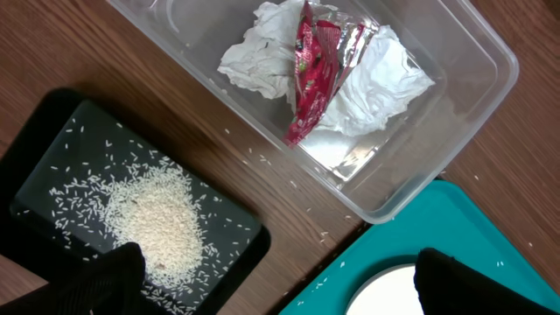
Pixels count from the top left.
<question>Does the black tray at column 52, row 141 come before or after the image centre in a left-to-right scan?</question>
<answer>before</answer>
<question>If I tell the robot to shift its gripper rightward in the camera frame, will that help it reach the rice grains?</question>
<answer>no</answer>
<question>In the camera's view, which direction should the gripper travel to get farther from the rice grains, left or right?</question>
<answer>right</answer>
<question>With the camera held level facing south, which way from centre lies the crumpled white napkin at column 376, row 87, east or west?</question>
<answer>west</answer>
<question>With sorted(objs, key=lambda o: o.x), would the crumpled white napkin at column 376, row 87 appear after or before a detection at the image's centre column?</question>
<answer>after</answer>
